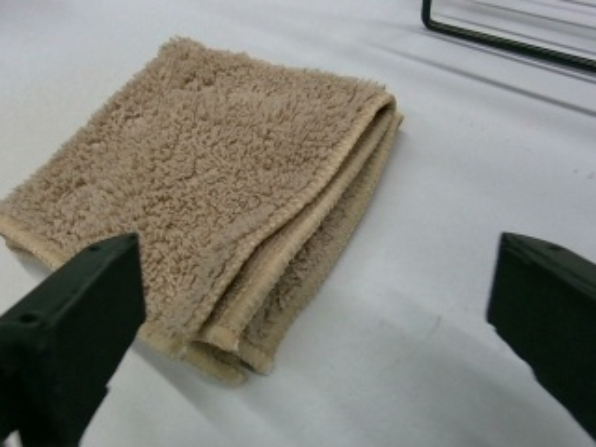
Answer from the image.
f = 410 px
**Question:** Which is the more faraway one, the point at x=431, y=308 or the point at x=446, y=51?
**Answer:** the point at x=446, y=51

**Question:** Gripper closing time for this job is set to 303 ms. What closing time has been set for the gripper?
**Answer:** 303 ms

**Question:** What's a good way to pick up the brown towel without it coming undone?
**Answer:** Pinch all its layers together

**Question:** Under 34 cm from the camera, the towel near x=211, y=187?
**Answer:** yes

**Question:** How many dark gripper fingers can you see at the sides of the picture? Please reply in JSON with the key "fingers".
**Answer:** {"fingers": 2}

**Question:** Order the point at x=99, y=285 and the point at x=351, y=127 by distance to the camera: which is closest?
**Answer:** the point at x=99, y=285

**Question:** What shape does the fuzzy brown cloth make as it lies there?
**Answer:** It is folded into a rough rectangle.

